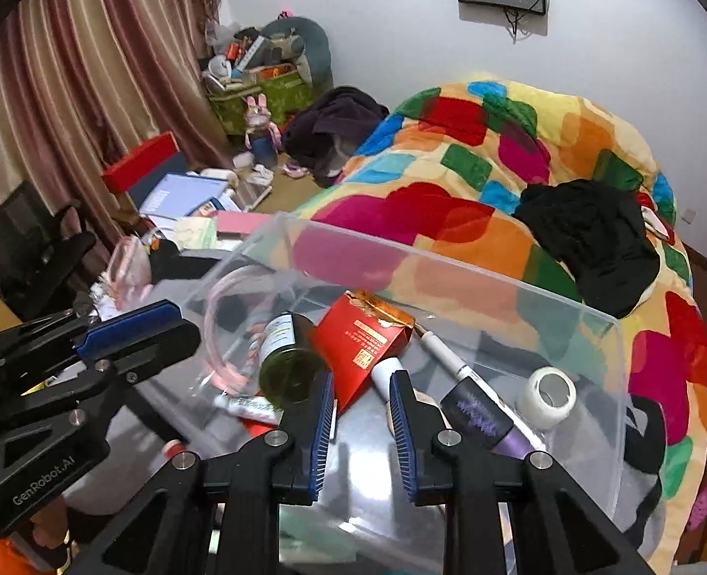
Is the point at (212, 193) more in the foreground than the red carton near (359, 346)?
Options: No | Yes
No
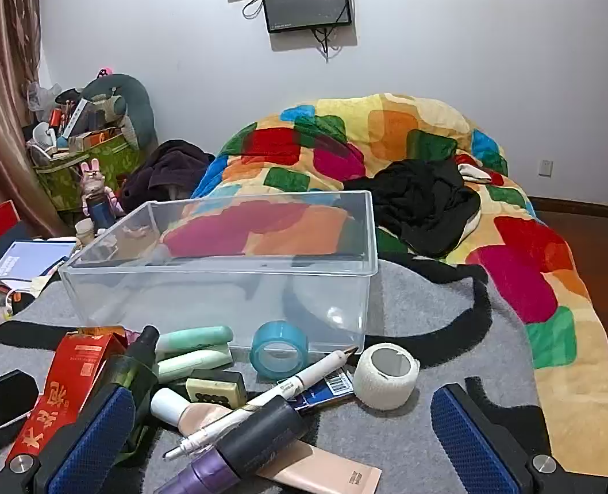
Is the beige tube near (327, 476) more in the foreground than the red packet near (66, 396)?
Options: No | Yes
Yes
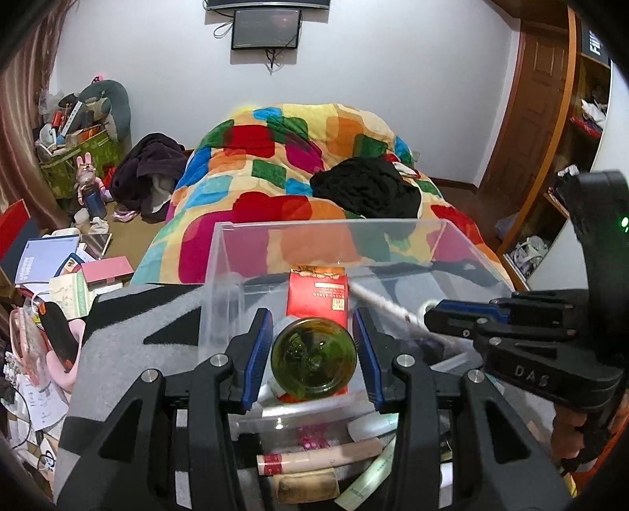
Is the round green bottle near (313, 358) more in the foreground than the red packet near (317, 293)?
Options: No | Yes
Yes
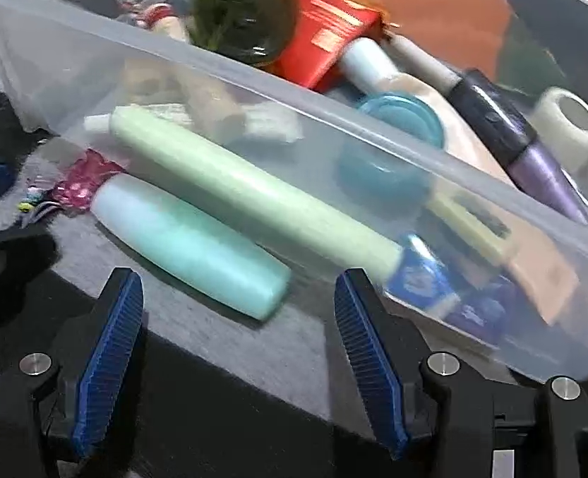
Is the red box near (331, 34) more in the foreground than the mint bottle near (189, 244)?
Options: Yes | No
No
